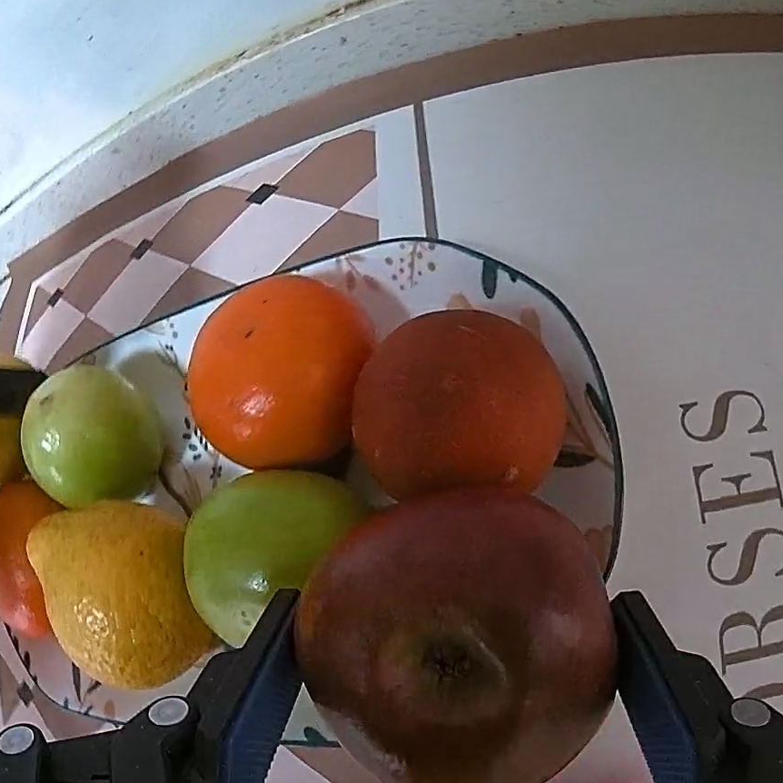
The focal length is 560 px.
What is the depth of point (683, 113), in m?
0.196
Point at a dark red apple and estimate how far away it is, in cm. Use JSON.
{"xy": [452, 635], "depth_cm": 8.0}
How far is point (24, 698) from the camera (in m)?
0.214
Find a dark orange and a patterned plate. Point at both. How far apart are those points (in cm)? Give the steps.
Dark orange: pixel (458, 398), depth ≈ 12.4 cm
Patterned plate: pixel (397, 279), depth ≈ 18.2 cm
Offset in the image plane ≈ 5.1 cm
Depth offset = 18.2 - 12.4 = 5.8 cm
Straight-line distance = √(offset in the image plane² + depth offset²) = √(5.1² + 5.8²) = 7.7 cm
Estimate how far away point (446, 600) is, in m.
0.082
